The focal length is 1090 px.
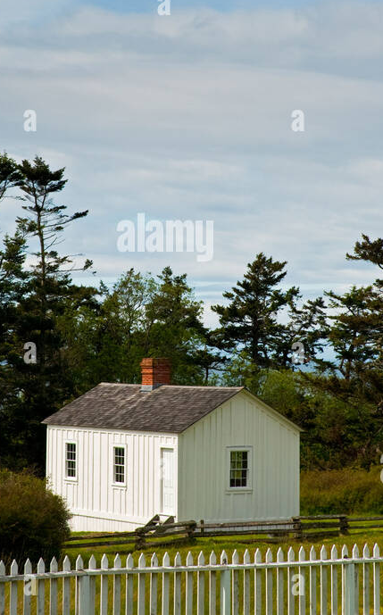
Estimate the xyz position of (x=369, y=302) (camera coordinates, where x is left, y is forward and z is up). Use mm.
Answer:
(-7784, 47990, 233)

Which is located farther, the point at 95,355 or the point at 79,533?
the point at 95,355

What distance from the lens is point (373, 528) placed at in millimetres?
32882

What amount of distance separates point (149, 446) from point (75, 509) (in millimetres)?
5449

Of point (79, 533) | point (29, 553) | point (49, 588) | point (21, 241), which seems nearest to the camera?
point (49, 588)

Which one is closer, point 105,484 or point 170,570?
point 170,570

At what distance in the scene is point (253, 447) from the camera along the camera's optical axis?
3487cm

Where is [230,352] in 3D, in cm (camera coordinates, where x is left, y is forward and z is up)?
(-263, 7344, -300)

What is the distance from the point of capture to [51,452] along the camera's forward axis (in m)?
39.4

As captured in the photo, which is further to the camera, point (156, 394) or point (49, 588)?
point (156, 394)

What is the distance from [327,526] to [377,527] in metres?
1.51

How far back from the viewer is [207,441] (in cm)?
3376

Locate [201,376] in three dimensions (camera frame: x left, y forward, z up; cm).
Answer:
(-64, 7136, -449)

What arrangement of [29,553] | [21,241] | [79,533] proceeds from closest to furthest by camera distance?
1. [29,553]
2. [79,533]
3. [21,241]

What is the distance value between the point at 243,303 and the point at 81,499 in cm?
3687

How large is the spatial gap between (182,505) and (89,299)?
32307mm

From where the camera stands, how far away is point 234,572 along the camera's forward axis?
15.9m

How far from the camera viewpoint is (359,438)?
168 ft

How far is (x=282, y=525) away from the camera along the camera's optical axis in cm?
3118

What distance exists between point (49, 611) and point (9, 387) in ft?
133

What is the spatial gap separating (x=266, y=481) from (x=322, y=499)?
392cm

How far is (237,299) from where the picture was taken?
73417mm

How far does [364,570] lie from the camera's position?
15.8 meters
